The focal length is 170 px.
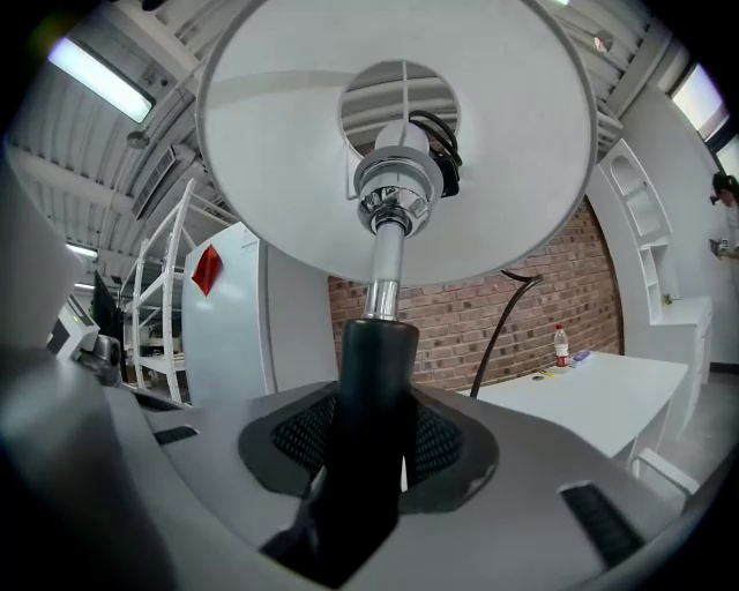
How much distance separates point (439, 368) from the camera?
858 millimetres

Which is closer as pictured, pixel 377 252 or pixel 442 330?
pixel 377 252

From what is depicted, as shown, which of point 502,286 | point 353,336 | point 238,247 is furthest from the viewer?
point 502,286

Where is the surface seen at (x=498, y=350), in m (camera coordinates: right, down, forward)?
(0.695, 0.307, 0.806)

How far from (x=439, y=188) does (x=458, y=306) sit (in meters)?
0.905

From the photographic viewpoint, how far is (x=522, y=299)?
0.820m

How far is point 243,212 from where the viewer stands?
116 mm

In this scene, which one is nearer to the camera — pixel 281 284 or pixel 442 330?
pixel 281 284

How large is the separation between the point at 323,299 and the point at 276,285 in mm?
381

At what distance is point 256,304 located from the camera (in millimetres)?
444

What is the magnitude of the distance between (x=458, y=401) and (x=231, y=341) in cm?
61.0

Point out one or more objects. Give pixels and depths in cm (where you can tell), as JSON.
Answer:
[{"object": "small bottle", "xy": [560, 343]}, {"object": "lamp", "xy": [375, 371], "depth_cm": 7.7}]

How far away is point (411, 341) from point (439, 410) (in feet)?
0.115

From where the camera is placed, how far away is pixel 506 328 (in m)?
0.816

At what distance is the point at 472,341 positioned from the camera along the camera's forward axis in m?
0.846

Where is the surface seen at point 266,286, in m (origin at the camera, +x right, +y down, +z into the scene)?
(-0.320, -0.022, 0.488)

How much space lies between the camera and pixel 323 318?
87.7 cm

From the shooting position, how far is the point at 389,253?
0.322 ft
